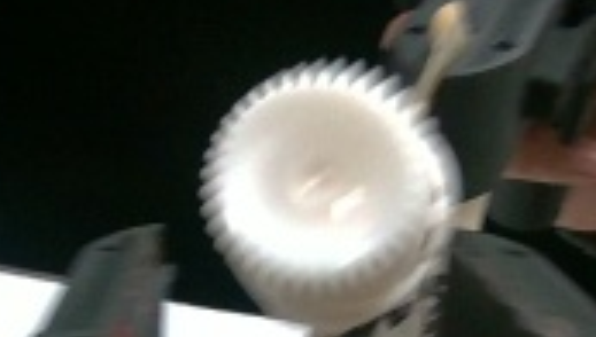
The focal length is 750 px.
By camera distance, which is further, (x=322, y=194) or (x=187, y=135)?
(x=187, y=135)

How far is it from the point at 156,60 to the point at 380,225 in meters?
1.15

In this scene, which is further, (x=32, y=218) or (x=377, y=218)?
(x=32, y=218)

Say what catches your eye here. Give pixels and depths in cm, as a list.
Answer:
- white cap (325, 187): 10.1 cm

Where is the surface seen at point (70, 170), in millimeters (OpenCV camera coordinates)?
(-401, 3, 1298)

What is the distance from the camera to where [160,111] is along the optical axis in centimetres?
123.5

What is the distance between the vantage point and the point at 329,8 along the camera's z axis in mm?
1150

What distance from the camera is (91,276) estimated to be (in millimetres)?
91

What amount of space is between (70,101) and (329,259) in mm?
1230

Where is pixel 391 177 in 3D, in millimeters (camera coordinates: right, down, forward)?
(12, 1, 99)

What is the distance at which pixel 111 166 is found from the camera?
4.198ft

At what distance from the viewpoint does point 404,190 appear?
9.8 centimetres

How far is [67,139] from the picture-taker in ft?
4.19

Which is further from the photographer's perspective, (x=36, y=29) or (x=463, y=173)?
(x=36, y=29)

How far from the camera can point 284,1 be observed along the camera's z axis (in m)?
1.16

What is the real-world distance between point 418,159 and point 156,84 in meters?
1.16

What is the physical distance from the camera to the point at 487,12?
0.13m
